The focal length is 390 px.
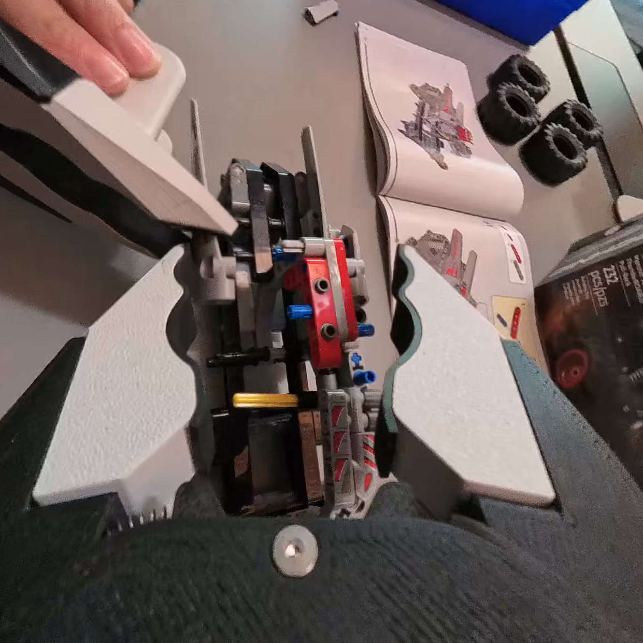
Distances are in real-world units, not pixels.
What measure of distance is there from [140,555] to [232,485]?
0.424 feet

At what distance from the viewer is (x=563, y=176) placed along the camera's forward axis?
36.8 centimetres

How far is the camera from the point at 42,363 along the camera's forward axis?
6.77 inches

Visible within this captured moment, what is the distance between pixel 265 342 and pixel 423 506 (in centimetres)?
10.2

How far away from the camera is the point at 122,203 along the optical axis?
0.494 feet

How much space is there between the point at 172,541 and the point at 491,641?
0.126ft

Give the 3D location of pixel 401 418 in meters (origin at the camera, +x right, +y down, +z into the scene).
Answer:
(0.014, 0.017, 0.075)

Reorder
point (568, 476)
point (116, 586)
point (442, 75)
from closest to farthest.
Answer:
point (116, 586), point (568, 476), point (442, 75)

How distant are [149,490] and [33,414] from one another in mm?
26

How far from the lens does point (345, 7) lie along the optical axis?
13.39 inches

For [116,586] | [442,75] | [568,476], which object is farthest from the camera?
[442,75]

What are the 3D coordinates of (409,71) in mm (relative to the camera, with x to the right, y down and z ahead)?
(80, -235, 345)

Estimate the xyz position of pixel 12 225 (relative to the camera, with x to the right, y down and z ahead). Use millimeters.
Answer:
(-156, -49, 180)

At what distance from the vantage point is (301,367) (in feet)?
0.521

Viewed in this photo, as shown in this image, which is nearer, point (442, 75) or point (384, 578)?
point (384, 578)

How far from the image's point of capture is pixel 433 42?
0.380 metres

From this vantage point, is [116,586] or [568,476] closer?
[116,586]

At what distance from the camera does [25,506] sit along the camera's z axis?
0.058m

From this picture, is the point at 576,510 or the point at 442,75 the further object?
the point at 442,75

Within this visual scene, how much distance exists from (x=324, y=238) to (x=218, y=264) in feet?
0.134

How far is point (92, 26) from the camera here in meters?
0.113

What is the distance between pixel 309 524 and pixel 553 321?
0.304 meters

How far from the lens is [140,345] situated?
0.085m
